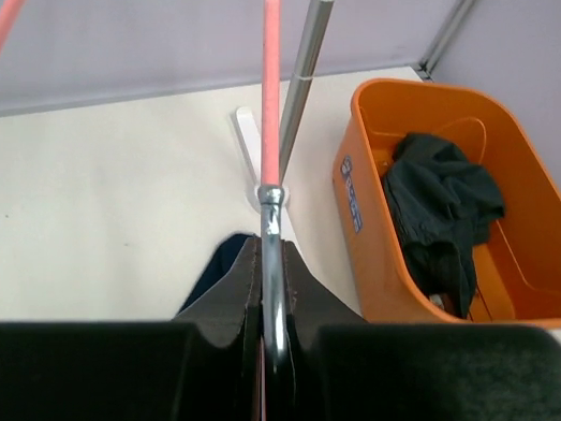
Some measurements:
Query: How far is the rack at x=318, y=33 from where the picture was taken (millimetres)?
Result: 400 millimetres
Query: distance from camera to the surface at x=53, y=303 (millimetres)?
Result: 508 millimetres
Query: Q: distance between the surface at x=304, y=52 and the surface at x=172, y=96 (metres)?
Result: 0.396 metres
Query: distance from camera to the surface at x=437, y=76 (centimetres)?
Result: 100.7 centimetres
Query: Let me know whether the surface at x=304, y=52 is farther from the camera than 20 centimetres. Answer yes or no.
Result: Yes
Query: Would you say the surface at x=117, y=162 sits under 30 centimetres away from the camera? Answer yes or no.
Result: No
